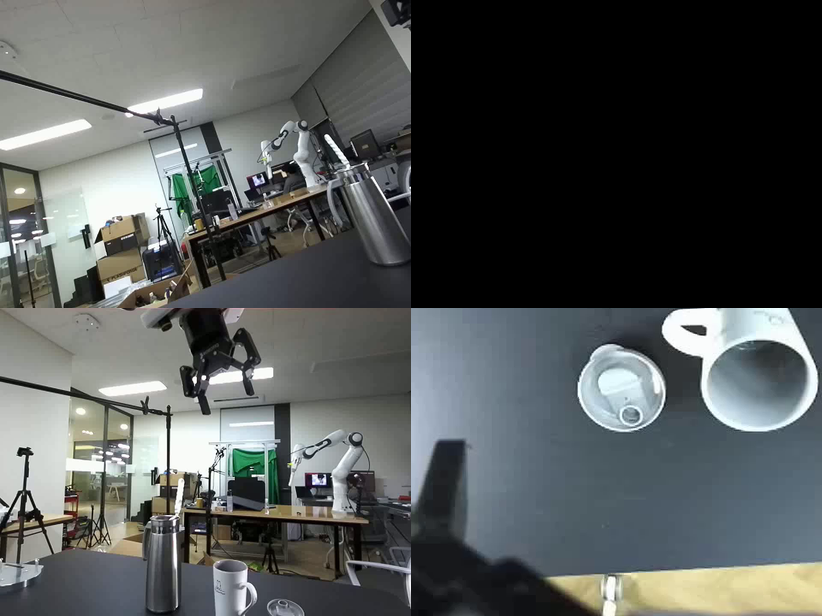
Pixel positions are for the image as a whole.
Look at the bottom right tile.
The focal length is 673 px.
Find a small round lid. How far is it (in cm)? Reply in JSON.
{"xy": [621, 387], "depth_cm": 67.9}
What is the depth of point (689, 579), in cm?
165.0
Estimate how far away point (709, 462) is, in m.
0.72
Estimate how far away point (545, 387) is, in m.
0.71
